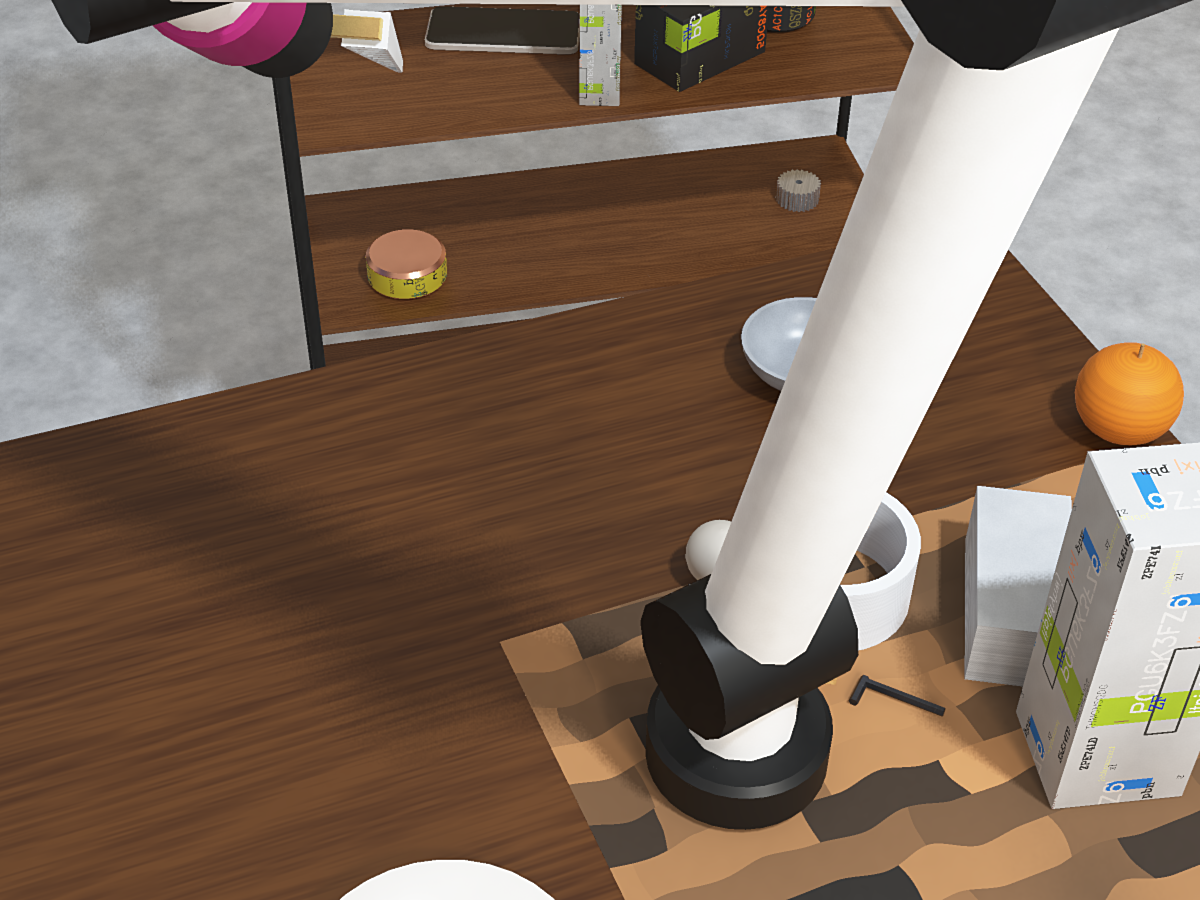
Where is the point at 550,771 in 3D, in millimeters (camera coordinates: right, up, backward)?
(-26, -170, -950)

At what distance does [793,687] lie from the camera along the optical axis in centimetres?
86.7

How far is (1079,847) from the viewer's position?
0.919 metres

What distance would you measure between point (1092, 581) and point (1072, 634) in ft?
0.142

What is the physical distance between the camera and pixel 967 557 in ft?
3.453

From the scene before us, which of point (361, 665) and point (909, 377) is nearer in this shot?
point (909, 377)

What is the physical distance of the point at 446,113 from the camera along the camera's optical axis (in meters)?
1.760

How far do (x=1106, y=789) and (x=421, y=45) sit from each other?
1.183 meters

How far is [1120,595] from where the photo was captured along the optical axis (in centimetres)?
82.0

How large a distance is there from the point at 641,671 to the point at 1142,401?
0.357 meters

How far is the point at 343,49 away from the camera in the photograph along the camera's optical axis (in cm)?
184.3

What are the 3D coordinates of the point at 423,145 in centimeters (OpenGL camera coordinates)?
(-28.6, 49.3, -290.5)

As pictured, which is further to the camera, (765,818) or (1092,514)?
(765,818)

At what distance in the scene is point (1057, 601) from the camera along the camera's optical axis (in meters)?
0.902

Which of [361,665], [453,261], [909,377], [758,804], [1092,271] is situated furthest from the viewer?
[1092,271]

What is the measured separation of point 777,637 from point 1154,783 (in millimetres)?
244

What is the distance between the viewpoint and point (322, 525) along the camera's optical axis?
1.078 meters
